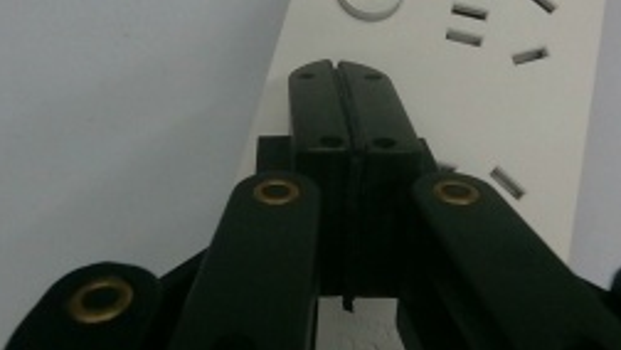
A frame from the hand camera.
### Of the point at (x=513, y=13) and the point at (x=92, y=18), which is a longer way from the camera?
The point at (x=92, y=18)

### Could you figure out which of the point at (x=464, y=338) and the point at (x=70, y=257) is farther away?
The point at (x=70, y=257)

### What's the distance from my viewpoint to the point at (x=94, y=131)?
About 14.3 centimetres

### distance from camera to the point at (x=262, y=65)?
About 14.7 centimetres

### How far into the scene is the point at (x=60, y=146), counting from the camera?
About 14.3 centimetres

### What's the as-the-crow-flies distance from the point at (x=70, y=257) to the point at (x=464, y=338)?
About 10.8 centimetres

